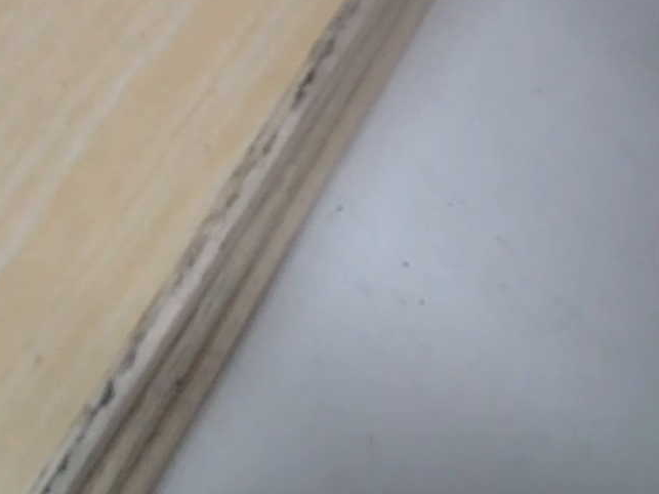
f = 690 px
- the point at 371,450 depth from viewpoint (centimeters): 10.1
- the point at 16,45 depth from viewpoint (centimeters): 9.3
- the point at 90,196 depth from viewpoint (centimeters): 9.4
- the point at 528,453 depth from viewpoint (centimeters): 10.2
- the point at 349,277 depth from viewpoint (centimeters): 10.3
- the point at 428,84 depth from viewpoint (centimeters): 10.6
